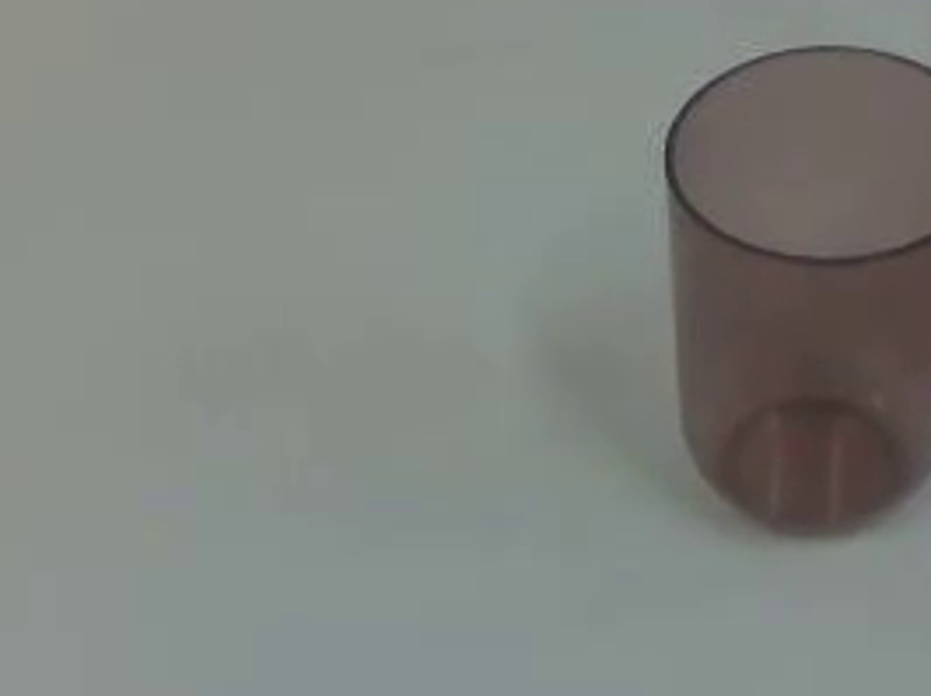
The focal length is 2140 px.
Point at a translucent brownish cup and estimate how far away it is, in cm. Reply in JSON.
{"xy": [827, 288], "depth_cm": 43.5}
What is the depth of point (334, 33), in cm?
64.1
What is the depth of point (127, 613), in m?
0.50
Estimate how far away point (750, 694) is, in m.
0.47
